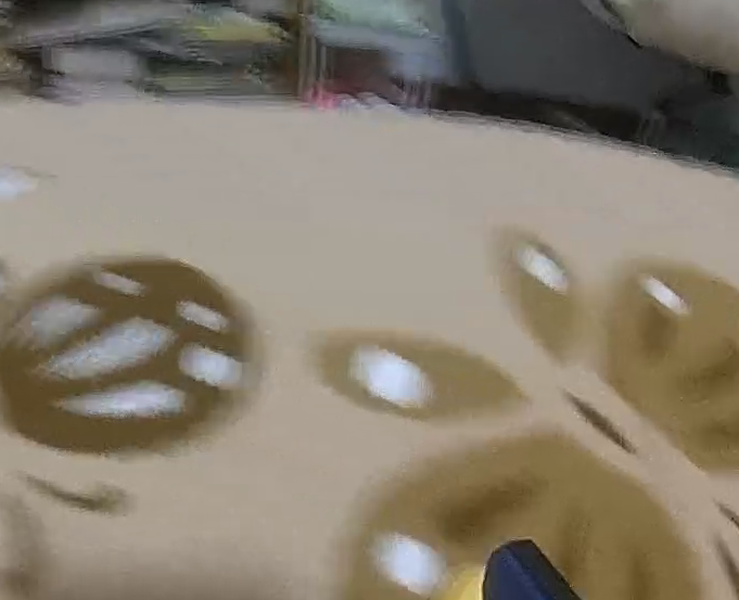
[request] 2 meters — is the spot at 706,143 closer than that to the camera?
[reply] Yes.
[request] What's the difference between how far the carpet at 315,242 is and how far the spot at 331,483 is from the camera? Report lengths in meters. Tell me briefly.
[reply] Depth difference is 0.104 meters.
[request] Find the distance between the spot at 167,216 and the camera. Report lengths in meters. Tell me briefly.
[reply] About 0.346 meters from the camera.
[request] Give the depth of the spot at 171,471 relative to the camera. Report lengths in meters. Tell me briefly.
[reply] I'd estimate 0.236 meters.
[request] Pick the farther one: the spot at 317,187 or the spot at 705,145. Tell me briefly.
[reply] The spot at 705,145 is deeper.
